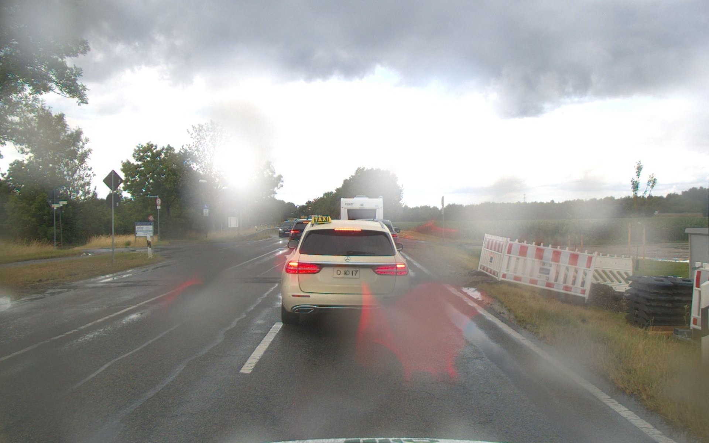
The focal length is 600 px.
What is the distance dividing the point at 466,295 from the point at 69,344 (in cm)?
736

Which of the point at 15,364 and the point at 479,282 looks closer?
the point at 15,364

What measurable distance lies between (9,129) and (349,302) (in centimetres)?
2537

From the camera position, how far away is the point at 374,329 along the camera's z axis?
7.56 metres

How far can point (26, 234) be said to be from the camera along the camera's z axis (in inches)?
2470

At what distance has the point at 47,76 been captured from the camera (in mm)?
24548

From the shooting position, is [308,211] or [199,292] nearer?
[308,211]

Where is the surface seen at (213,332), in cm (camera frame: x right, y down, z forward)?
(-199, 148, 808)

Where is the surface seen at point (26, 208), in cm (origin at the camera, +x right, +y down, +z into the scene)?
(-3423, -96, 6120)

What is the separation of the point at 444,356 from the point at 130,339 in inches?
156

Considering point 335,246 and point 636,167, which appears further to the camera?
point 636,167

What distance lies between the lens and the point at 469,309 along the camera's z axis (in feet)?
33.2

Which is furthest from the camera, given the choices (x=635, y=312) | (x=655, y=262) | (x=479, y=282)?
(x=655, y=262)

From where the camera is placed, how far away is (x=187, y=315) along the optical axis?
9498mm

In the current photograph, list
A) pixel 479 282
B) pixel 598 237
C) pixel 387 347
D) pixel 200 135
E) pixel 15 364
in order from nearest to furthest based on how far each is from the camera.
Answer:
pixel 15 364, pixel 387 347, pixel 479 282, pixel 598 237, pixel 200 135

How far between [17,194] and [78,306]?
196 ft

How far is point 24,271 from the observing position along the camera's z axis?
20.1 m

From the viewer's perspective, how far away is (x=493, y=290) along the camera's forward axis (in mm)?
12637

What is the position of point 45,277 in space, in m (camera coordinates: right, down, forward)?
(-9.50, 1.72, 18.03)

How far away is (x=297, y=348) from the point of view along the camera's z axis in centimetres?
740

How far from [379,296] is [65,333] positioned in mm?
4313

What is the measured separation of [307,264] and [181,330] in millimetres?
2025

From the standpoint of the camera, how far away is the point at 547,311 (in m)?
9.29
